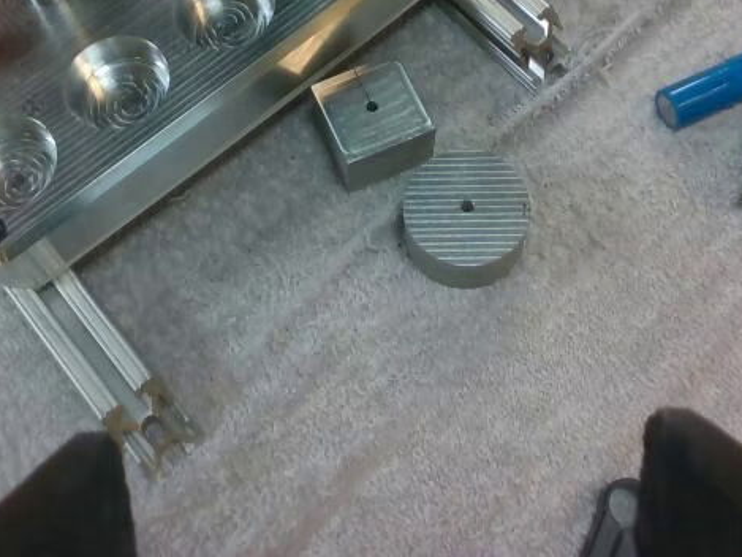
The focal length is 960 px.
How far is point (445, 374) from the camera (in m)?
0.376
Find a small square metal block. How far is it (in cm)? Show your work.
Position in the image: (378, 128)
Opposite edges: (356, 70), (396, 175)
Size in the image = √((396 - 356)² + (175 - 70)²) = 112 px
Physical size ≈ 4.7 cm
Distance from the camera = focal length × physical size / size in the image = 960 × 4.7 / 112 = 40.3 cm
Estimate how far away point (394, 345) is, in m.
0.381
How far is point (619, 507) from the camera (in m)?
0.345
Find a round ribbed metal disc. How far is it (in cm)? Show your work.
Position in the image: (467, 208)
Opposite edges: (466, 152), (466, 287)
Size in the image = 287 - 152 = 135 px
Physical size ≈ 5.3 cm
Distance from the camera = focal length × physical size / size in the image = 960 × 5.3 / 135 = 37.7 cm
